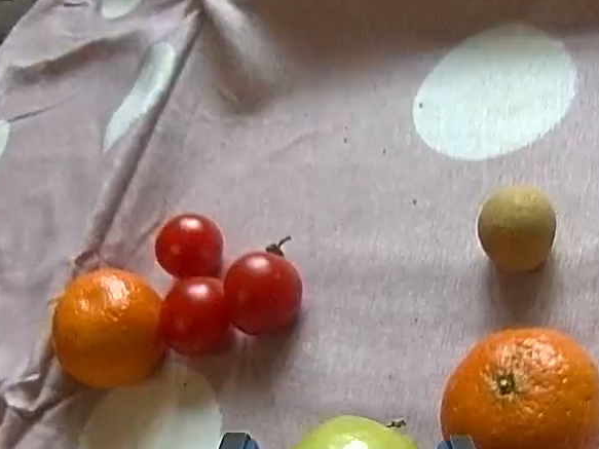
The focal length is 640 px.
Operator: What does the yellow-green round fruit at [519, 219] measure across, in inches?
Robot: 1.0
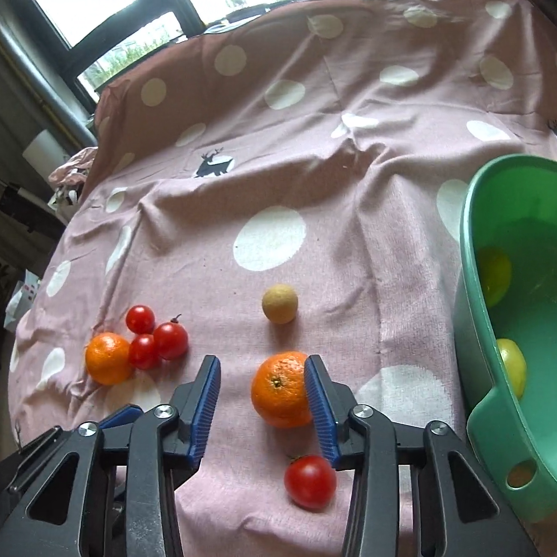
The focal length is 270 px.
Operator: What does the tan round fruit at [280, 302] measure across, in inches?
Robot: 0.9
